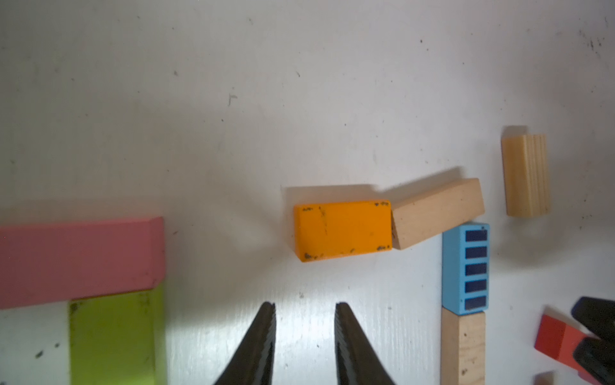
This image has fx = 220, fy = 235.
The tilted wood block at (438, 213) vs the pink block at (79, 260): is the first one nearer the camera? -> No.
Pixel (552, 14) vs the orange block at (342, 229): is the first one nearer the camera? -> No.
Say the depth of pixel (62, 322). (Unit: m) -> 0.096 metres.
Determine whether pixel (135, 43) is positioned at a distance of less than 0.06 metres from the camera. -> No.
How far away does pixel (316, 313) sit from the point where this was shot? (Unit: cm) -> 13.0 centimetres.
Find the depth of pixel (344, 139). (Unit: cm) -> 13.4 centimetres.
